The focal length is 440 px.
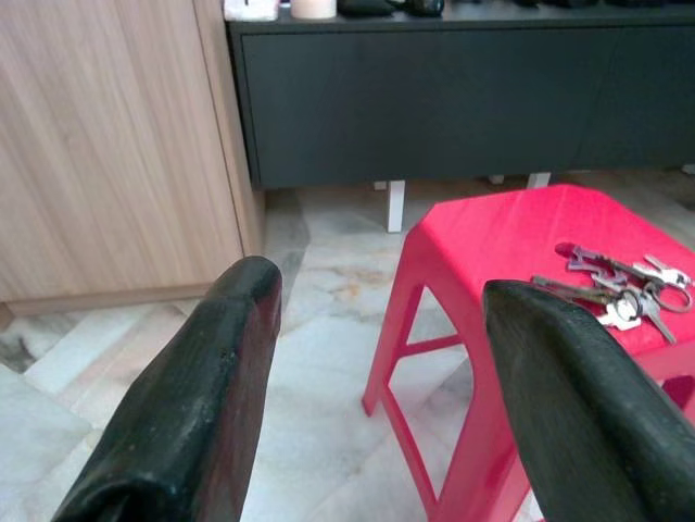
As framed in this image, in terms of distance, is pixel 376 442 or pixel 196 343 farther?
pixel 376 442

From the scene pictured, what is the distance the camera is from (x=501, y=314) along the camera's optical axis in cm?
9.3

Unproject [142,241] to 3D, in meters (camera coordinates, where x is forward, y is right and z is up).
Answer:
(0.869, -0.408, 0.037)

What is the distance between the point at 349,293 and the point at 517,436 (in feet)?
3.24

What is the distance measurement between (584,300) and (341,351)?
0.59 meters

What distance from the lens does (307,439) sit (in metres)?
0.78

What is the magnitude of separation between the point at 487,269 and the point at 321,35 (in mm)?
620

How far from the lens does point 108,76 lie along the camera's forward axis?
0.67 metres

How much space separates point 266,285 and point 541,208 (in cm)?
51.7

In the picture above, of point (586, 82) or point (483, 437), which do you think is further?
point (586, 82)

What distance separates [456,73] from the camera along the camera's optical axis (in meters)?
0.91

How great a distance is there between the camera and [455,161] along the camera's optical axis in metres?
1.03

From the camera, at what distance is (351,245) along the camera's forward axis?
1224 millimetres

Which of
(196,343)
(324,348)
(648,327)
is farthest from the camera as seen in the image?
(324,348)

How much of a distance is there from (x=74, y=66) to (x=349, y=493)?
0.78 m

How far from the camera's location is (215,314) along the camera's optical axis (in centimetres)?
7.2

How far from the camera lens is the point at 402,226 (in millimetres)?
1282

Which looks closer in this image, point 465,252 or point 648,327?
point 648,327

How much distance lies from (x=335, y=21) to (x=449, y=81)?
0.26 meters

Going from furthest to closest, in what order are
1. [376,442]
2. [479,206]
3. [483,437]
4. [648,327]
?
[376,442], [479,206], [483,437], [648,327]

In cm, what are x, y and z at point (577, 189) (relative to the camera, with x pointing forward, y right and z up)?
(57.6, 29.8, 9.3)

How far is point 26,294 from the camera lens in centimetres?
90.7

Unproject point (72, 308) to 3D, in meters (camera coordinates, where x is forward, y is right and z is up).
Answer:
(0.980, -0.619, -0.106)
